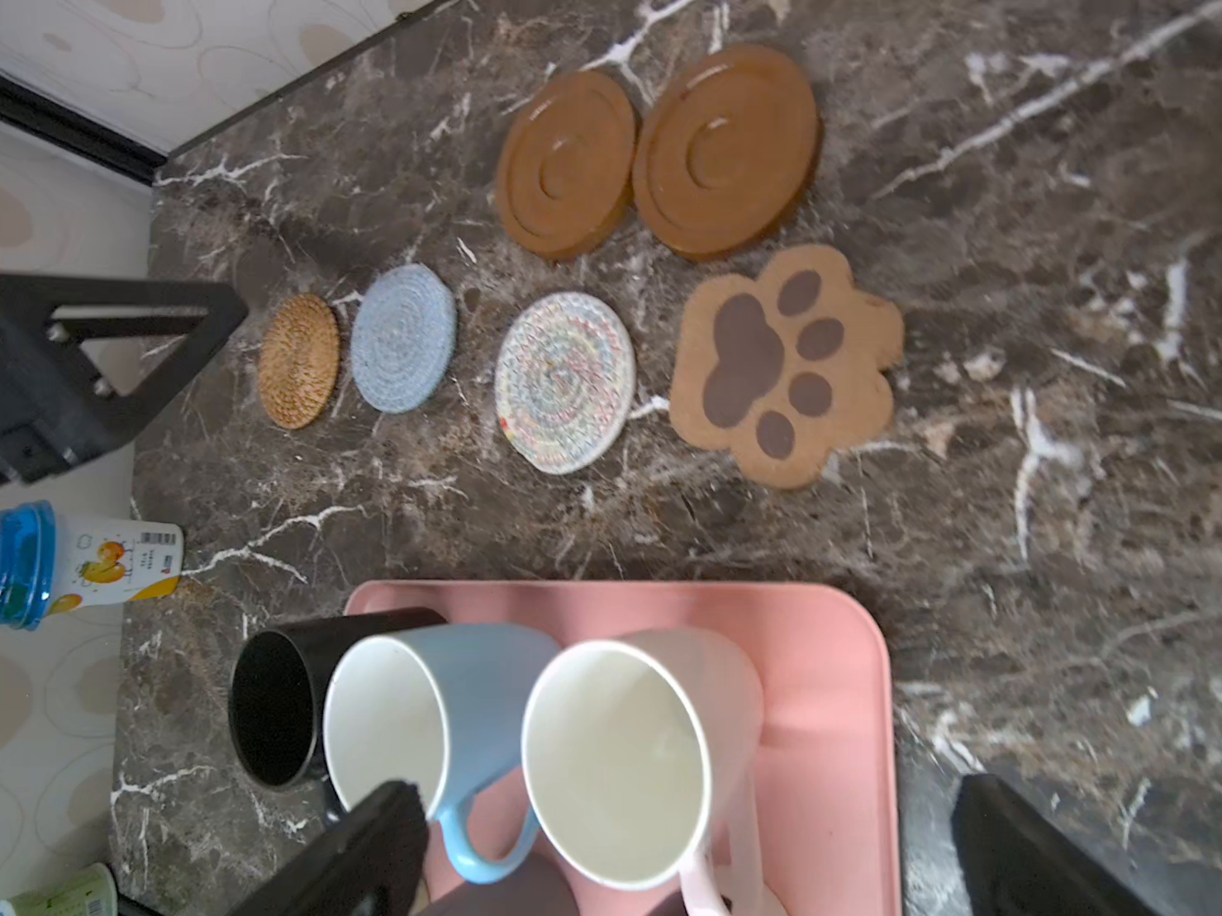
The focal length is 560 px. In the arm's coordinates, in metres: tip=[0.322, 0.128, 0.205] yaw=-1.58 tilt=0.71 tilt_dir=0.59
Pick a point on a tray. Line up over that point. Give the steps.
Tray: at (809, 634)
Spot straight below the gripper: (857, 644)
Gap right in the picture ≈ -0.024 m
Gap up in the picture ≈ 0.004 m
Picture right, in the arm's axes = (cos(yaw), sin(yaw)) = (cos(-1.58), sin(-1.58)) = (-0.009, -1.000)
Picture up, in the arm's axes = (-sin(yaw), cos(yaw)) = (1.000, -0.009)
Move = gap right · picture right + gap up · picture up = -0.024 · (-0.009, -1.000) + 0.004 · (1.000, -0.009) = (0.004, 0.024) m
Target = tip + move = (0.322, 0.128) + (0.004, 0.024) = (0.326, 0.152) m
Length of the move = √(0.004² + 0.024²) = 0.024 m
Already lined up (within 0.02 m)? 0.024 ≥ 0.02, so no
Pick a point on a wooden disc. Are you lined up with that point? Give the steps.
Wooden disc: at (726, 153)
Spot straight below the gripper: (857, 644)
Gap right in the picture ≈ -0.061 m
Gap up in the picture ≈ 0.248 m
Picture right, in the arm's axes = (cos(yaw), sin(yaw)) = (cos(-1.58), sin(-1.58)) = (-0.009, -1.000)
Picture up, in the arm's axes = (-sin(yaw), cos(yaw)) = (1.000, -0.009)
Move = gap right · picture right + gap up · picture up = -0.061 · (-0.009, -1.000) + 0.248 · (1.000, -0.009) = (0.249, 0.059) m
Target = tip + move = (0.322, 0.128) + (0.249, 0.059) = (0.571, 0.187) m
Length of the move = √(0.249² + 0.059²) = 0.256 m
Lined up (within 0.02 m)? 0.256 ≥ 0.02, so no
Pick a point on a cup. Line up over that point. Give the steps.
Cup: at (644, 710)
Spot straight below the gripper: (857, 644)
Gap right in the picture ≈ -0.095 m
Gap up in the picture ≈ -0.029 m
Picture right, in the arm's axes = (cos(yaw), sin(yaw)) = (cos(-1.58), sin(-1.58)) = (-0.009, -1.000)
Picture up, in the arm's axes = (-sin(yaw), cos(yaw)) = (1.000, -0.009)
Move = gap right · picture right + gap up · picture up = -0.095 · (-0.009, -1.000) + (-0.029) · (1.000, -0.009) = (-0.028, 0.095) m
Target = tip + move = (0.322, 0.128) + (-0.028, 0.095) = (0.294, 0.223) m
Length of the move = √((-0.028)² + 0.095²) = 0.099 m
Already lined up (within 0.02 m)? 0.099 ≥ 0.02, so no
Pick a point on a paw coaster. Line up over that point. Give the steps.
Paw coaster: at (782, 394)
Spot straight below the gripper: (857, 644)
Gap right in the picture ≈ -0.034 m
Gap up in the picture ≈ 0.117 m
Picture right, in the arm's axes = (cos(yaw), sin(yaw)) = (cos(-1.58), sin(-1.58)) = (-0.009, -1.000)
Picture up, in the arm's axes = (-sin(yaw), cos(yaw)) = (1.000, -0.009)
Move = gap right · picture right + gap up · picture up = -0.034 · (-0.009, -1.000) + 0.117 · (1.000, -0.009) = (0.117, 0.033) m
Target = tip + move = (0.322, 0.128) + (0.117, 0.033) = (0.439, 0.161) m
Length of the move = √(0.117² + 0.033²) = 0.122 m
Already lined up (within 0.02 m)? 0.122 ≥ 0.02, so no
